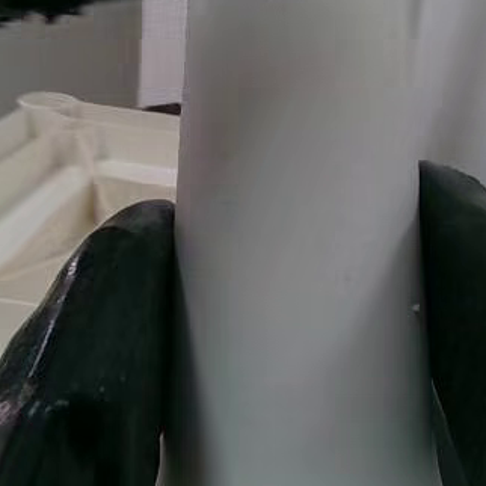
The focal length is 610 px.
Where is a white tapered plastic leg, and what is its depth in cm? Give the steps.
Position in the image: (296, 181)
Edge pixels: (181, 160), (415, 159)
Size in pixels = √((415 - 181)² + (160 - 159)²) = 234 px
Actual size ≈ 3.1 cm
Distance from the camera = focal length × actual size / size in pixels = 610 × 3.1 / 234 = 8.1 cm
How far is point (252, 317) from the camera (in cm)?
7.2
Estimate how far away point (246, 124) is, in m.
0.08
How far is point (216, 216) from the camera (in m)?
0.08
